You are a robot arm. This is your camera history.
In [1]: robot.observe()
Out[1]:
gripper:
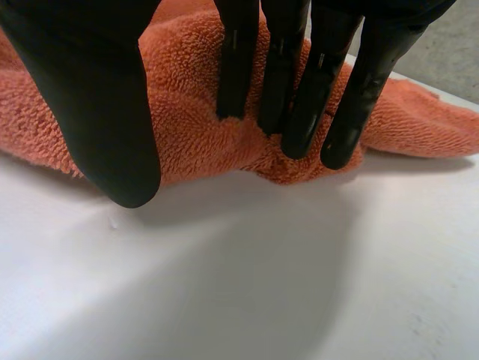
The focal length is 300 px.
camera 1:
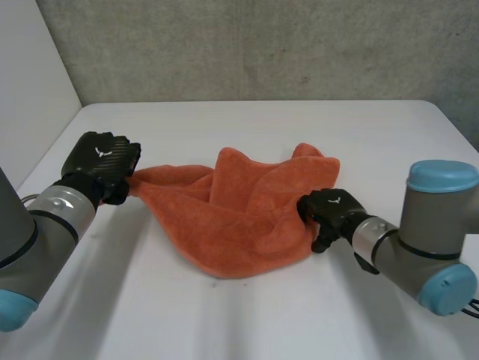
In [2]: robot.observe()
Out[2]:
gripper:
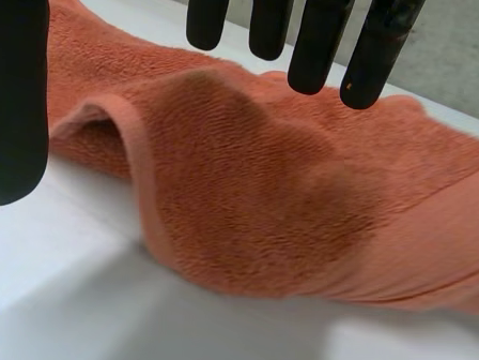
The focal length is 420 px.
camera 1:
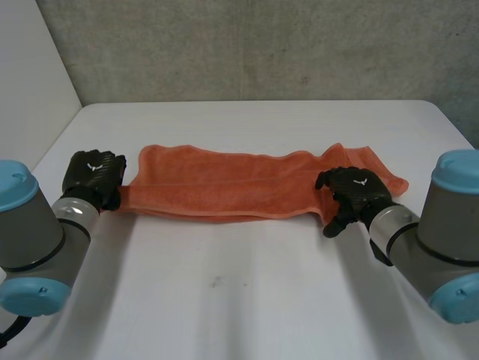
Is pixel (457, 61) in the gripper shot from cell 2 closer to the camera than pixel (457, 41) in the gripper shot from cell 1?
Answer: No.
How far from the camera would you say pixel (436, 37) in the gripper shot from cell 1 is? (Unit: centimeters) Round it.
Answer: 52
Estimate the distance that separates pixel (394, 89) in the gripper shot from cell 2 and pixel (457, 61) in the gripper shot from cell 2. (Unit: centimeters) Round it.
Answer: 9
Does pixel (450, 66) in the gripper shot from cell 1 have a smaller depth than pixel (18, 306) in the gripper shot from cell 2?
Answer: No.
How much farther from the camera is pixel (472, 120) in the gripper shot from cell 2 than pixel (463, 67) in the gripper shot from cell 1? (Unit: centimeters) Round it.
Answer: 8
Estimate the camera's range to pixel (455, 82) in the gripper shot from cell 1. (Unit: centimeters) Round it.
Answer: 52
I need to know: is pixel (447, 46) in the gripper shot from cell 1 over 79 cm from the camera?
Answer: No.
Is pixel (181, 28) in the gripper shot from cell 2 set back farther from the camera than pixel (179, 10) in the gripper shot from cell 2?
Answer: No.
